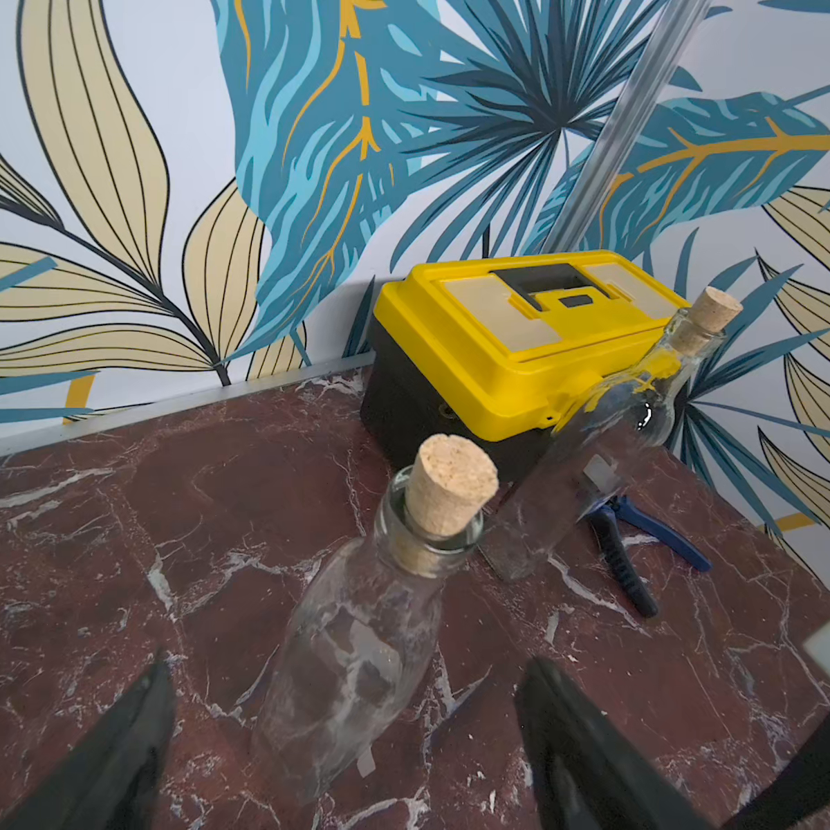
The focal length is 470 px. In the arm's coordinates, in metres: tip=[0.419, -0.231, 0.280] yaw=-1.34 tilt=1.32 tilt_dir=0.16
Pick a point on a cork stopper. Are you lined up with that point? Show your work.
Cork stopper: pixel (453, 479)
Spot straight below the gripper: below the image
Gap right in the image ≈ 0.026 m
Gap up in the image ≈ 0.043 m
Image right, in the arm's axes = (cos(yaw), sin(yaw)) = (cos(-1.34), sin(-1.34)) = (0.229, -0.973)
Image up, in the arm's axes = (-sin(yaw), cos(yaw)) = (0.973, 0.229)
Move = gap right × image right + gap up × image up = 0.026 × (0.229, -0.973) + 0.043 × (0.973, 0.229) = (0.048, -0.015) m
New position = tip + move = (0.419, -0.231) + (0.048, -0.015) = (0.467, -0.246) m
Distance to move = √(0.048² + (-0.015)²) = 0.050 m
Lined up (within 0.02 m)? 0.050 ≥ 0.02, so no
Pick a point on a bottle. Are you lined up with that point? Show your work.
Bottle: pixel (360, 635)
Spot straight below the gripper: below the image
Gap right in the image ≈ 0.021 m
Gap up in the image ≈ 0.037 m
Image right, in the arm's axes = (cos(yaw), sin(yaw)) = (cos(-1.34), sin(-1.34)) = (0.229, -0.973)
Image up, in the arm's axes = (-sin(yaw), cos(yaw)) = (0.973, 0.229)
Move = gap right × image right + gap up × image up = 0.021 × (0.229, -0.973) + 0.037 × (0.973, 0.229) = (0.041, -0.012) m
New position = tip + move = (0.419, -0.231) + (0.041, -0.012) = (0.460, -0.243) m
Distance to move = √(0.041² + (-0.012)²) = 0.043 m
Lined up (within 0.02 m)? 0.043 ≥ 0.02, so no
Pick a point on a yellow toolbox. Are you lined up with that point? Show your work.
Yellow toolbox: pixel (499, 338)
Spot straight below the gripper: below the image
Gap right in the image ≈ 0.145 m
Gap up in the image ≈ 0.277 m
Image right, in the arm's axes = (cos(yaw), sin(yaw)) = (cos(-1.34), sin(-1.34)) = (0.229, -0.973)
Image up, in the arm's axes = (-sin(yaw), cos(yaw)) = (0.973, 0.229)
Move = gap right × image right + gap up × image up = 0.145 × (0.229, -0.973) + 0.277 × (0.973, 0.229) = (0.303, -0.078) m
New position = tip + move = (0.419, -0.231) + (0.303, -0.078) = (0.722, -0.309) m
Distance to move = √(0.303² + (-0.078)²) = 0.313 m
Lined up (within 0.02 m)? 0.313 ≥ 0.02, so no
